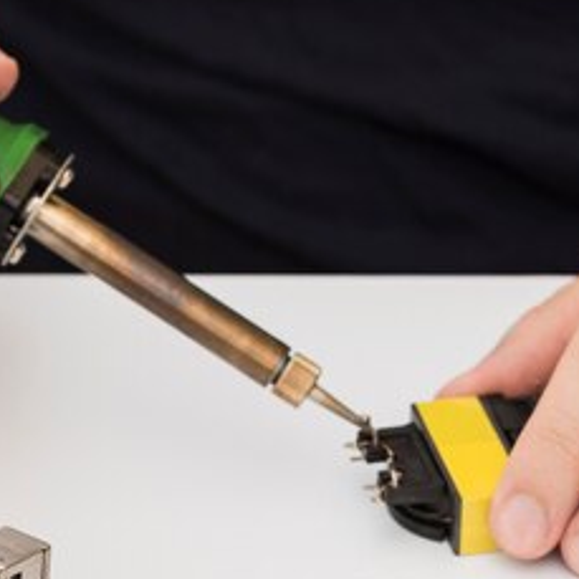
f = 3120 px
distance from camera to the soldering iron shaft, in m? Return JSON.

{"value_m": 0.761}

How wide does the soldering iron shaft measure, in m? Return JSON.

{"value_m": 0.011}

